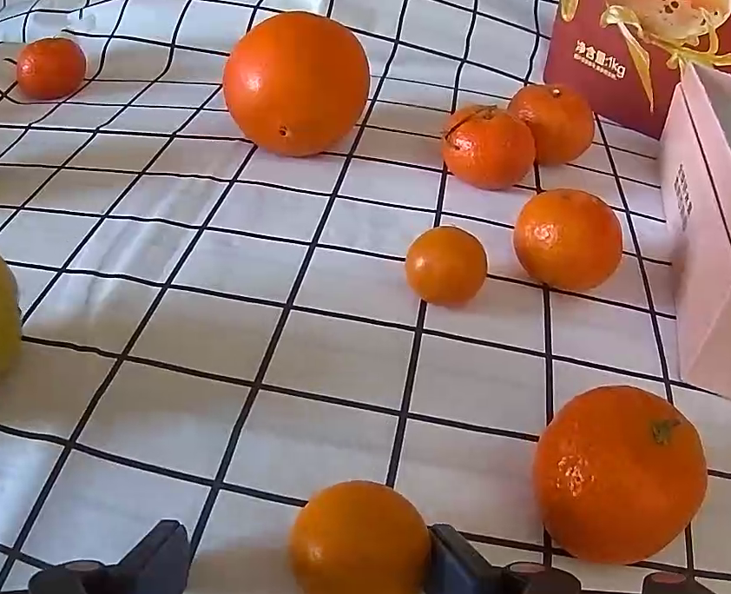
From where this photo was taken, how far away is the small mandarin located at (358,551)? 12.2 centimetres
How far away from the viewer does pixel (505,155) sit? 29.0 centimetres
